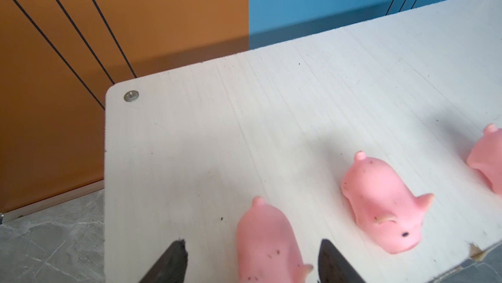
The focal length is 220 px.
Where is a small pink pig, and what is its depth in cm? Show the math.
Location: (388, 210)
Endpoints: (364, 231), (400, 178)
Size in pixels = √((400 − 364)² + (231 − 178)²) = 64 px
Physical size ≈ 3.2 cm
Distance from the camera = focal length × physical size ÷ size in pixels = 220 × 3.2 ÷ 64 = 11.0 cm
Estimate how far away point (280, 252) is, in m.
0.091
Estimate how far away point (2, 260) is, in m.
0.418
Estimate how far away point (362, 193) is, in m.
0.114
